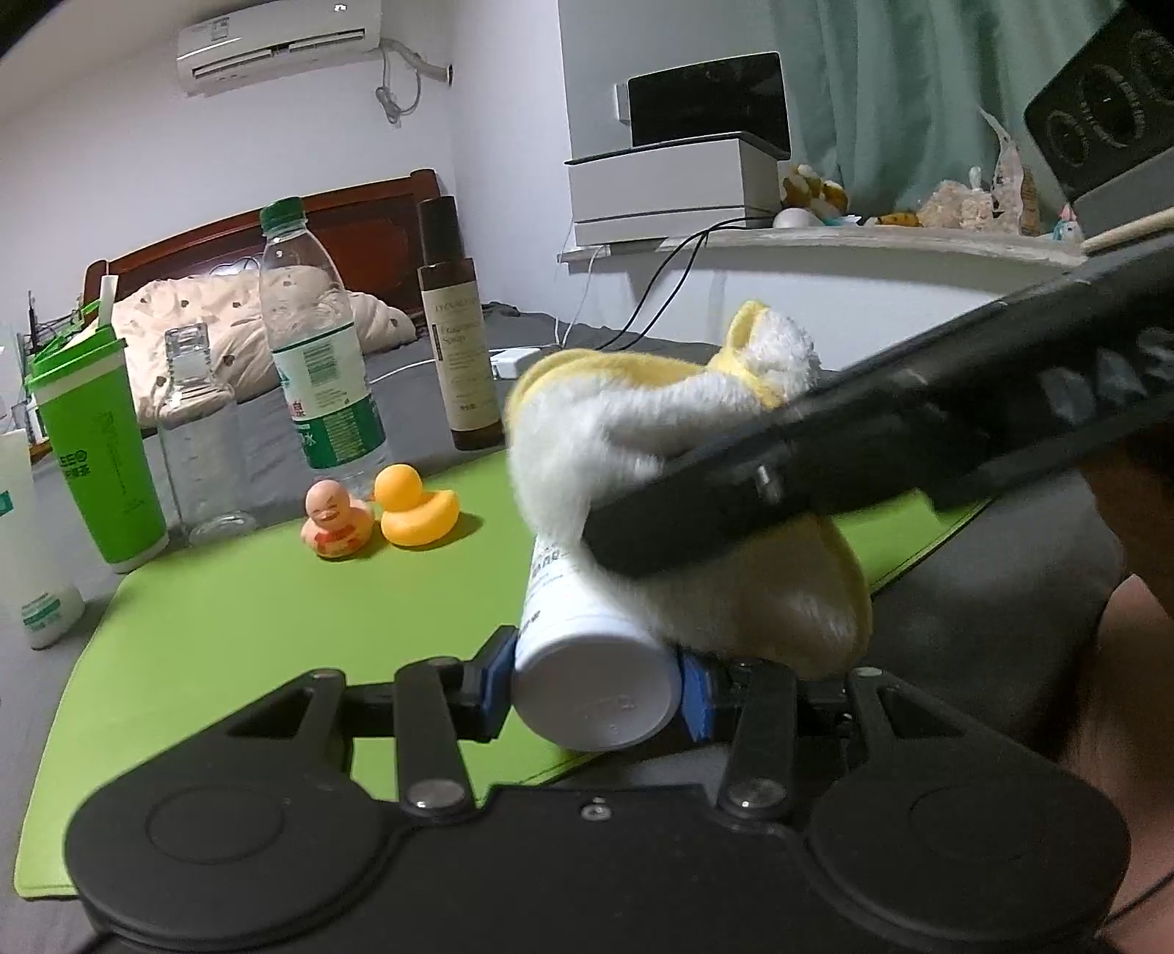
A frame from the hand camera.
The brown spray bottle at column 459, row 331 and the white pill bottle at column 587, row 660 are 0.33 meters apart.
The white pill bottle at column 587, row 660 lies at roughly 0.12 meters from the camera.
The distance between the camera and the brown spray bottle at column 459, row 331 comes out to 0.38 meters.
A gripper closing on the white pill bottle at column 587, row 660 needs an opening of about 0.04 meters.
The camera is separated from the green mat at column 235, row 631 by 0.22 meters.
